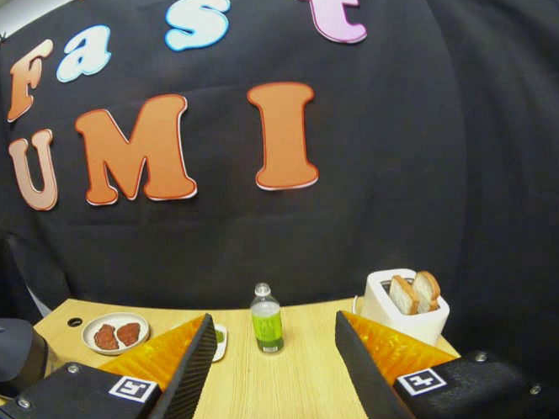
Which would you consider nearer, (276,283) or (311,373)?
(311,373)

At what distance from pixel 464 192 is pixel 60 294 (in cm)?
154.3

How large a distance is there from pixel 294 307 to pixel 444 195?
0.610 meters

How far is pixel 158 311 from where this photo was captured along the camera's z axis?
2.459ft

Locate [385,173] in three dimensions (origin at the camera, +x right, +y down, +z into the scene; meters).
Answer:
(0.306, -0.113, 0.728)

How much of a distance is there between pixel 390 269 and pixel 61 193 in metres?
1.096

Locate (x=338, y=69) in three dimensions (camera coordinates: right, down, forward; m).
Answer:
(0.171, -0.447, 0.659)

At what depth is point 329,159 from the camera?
2.342 ft

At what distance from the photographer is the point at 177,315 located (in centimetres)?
72.8

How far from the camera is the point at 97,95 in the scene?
0.597m

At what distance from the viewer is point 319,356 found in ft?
1.730

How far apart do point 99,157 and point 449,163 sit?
41.89 inches

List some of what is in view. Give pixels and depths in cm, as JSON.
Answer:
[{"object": "table", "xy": [274, 402], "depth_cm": 39.3}]

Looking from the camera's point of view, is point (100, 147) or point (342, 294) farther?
point (342, 294)

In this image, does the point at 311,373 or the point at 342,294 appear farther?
the point at 342,294

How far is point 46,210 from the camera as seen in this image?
67.2 cm

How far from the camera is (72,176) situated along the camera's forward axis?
654 mm

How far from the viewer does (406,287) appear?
1.551 ft
